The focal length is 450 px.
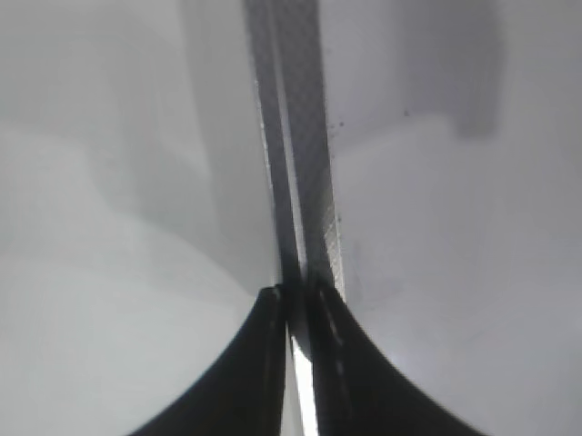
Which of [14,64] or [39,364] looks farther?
[39,364]

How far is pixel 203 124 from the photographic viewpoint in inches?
4.44

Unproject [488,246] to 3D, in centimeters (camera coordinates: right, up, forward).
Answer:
(5.5, -1.2, 12.6)

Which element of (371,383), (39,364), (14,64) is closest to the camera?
(371,383)

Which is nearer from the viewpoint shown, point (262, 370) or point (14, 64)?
point (262, 370)

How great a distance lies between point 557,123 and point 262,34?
7.9 centimetres

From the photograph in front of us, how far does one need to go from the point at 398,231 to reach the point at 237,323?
52 mm

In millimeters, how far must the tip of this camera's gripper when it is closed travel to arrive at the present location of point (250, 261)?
24

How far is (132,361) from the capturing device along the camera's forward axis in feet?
0.424

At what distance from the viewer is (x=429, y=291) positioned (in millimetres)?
128

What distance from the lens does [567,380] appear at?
14.2cm

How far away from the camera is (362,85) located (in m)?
0.110

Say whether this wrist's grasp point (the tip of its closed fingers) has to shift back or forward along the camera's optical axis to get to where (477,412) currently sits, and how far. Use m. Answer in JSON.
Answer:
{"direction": "forward", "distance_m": 0.023}

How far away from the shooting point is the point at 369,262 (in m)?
0.124

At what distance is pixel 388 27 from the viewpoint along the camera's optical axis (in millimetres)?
107

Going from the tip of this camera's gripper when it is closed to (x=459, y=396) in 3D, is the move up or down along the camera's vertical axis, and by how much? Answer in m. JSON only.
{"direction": "down", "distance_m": 0.025}

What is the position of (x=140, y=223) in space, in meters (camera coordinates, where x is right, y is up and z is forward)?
(-0.040, -0.005, 0.118)

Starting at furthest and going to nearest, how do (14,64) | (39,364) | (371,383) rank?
(39,364) > (14,64) > (371,383)

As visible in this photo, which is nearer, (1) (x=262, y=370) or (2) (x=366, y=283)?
(1) (x=262, y=370)

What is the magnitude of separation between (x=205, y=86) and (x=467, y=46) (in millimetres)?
64

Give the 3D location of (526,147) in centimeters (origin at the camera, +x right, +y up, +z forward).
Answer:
(6.1, 1.5, 11.8)

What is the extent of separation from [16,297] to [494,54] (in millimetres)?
138

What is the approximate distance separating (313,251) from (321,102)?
0.039m

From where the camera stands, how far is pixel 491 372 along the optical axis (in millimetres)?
138

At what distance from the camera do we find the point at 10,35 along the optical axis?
10.4 centimetres

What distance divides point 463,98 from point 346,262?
5.2cm

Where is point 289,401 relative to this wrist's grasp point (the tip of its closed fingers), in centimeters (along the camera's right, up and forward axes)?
(-0.3, -2.6, 2.0)
